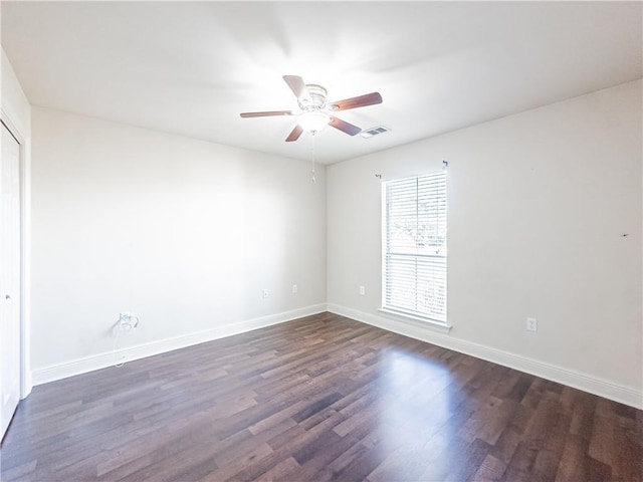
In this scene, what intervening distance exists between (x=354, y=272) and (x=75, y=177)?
3.55m

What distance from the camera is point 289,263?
4449 millimetres

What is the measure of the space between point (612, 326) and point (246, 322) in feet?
12.4

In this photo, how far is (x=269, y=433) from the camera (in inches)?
75.6

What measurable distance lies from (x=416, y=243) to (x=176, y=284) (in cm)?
300

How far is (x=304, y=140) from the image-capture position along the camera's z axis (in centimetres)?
355

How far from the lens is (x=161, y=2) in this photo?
1448 millimetres

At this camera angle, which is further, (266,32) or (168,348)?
(168,348)

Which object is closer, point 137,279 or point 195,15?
point 195,15

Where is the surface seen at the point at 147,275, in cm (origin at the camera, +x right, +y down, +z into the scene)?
(-192, 38, 315)

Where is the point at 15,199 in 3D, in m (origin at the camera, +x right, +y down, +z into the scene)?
(-2.43, -0.33, 2.27)

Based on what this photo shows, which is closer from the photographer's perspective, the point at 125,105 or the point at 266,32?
the point at 266,32

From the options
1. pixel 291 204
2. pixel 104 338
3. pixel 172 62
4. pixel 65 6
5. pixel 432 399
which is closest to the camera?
pixel 65 6

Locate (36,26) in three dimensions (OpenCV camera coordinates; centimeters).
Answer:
(-161, -121, 162)

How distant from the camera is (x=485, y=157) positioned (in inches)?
119

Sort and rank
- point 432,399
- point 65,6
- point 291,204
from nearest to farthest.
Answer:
point 65,6 < point 432,399 < point 291,204

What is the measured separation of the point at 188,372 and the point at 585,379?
3550 millimetres

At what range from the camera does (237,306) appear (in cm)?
385

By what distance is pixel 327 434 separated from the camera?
1.91 metres

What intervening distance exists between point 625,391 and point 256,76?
147 inches

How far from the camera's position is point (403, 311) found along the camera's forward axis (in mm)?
3822

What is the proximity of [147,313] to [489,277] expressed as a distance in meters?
3.72

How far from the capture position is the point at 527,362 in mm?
2729
